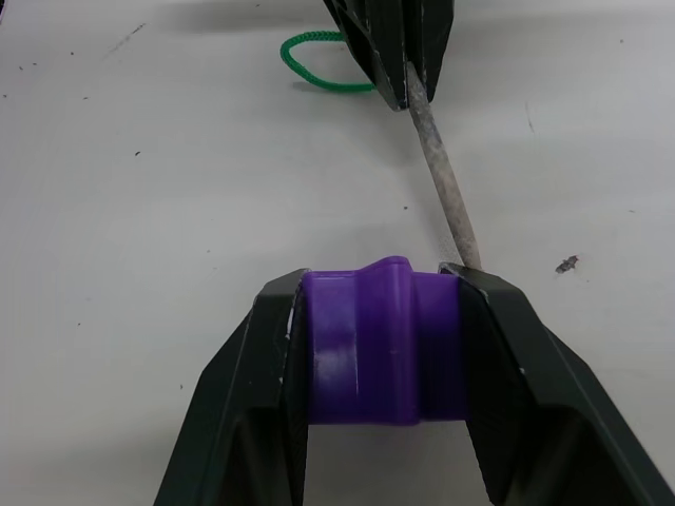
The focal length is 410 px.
* **width (the purple block at (x=383, y=320)):** 2.9cm.
* **distance from camera to the purple block at (x=383, y=320):** 7.8cm.
